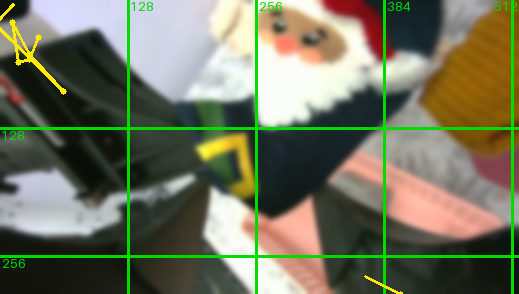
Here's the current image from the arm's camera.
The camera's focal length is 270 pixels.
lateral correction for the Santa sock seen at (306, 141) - Right.
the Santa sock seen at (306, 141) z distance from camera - 11.6 centimetres.
